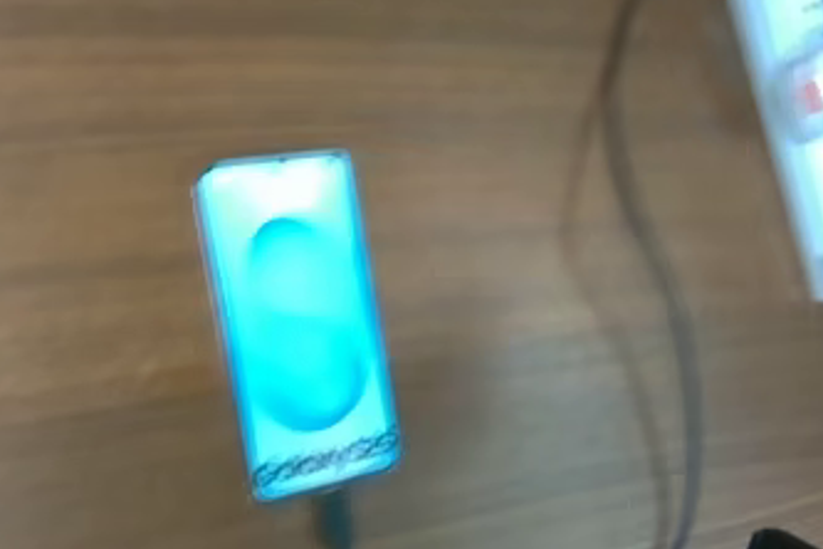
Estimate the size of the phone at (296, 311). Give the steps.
Physical size ≈ 14.5 cm
Opposite edges: (268, 158), (329, 486)
Size in the image = sqrt((329 - 268)^2 + (486 - 158)^2) = 334 px
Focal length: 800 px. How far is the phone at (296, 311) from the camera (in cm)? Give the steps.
Distance = focal length * physical size / size in the image = 800 * 14.5 / 334 = 34.7 cm
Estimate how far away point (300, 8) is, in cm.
37.2
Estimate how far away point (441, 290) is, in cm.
38.7
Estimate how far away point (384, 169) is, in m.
0.382
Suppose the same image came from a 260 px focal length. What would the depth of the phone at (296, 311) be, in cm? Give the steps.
Distance = focal length * physical size / size in the image = 260 * 14.5 / 334 = 11.3 cm
